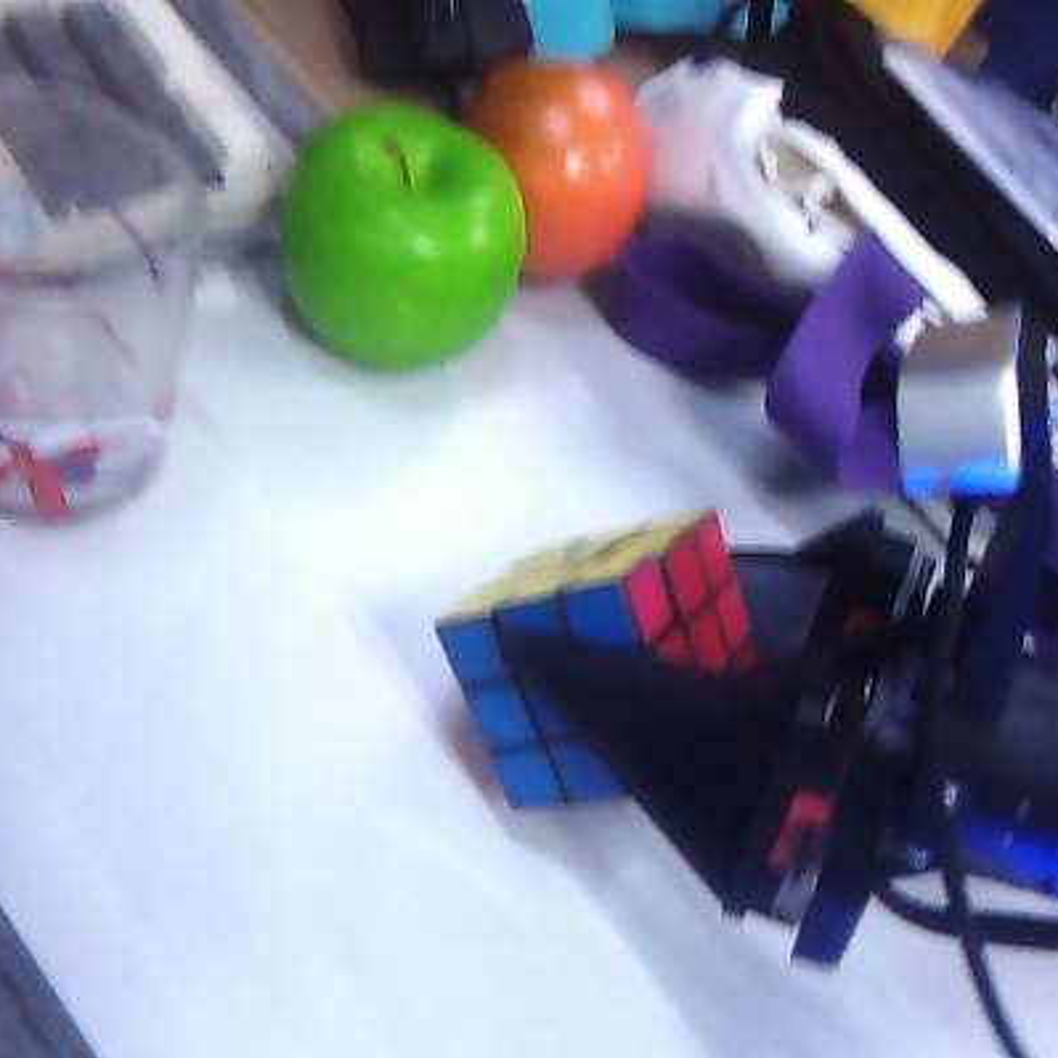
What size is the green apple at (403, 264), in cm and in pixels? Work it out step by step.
True size ≈ 7.9 cm
Endpoints: (403, 107), (403, 367)
Apparent size = 367 − 107 = 260 px
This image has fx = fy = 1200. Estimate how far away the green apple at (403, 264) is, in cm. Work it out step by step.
Depth = focal length × true size ÷ apparent size = 1200 × 7.9 ÷ 260 = 36.5 cm
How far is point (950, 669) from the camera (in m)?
0.26
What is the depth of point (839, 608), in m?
0.33
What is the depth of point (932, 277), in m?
0.42
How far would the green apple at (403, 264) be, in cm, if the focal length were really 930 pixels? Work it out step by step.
Depth = focal length × true size ÷ apparent size = 930 × 7.9 ÷ 260 = 28.3 cm
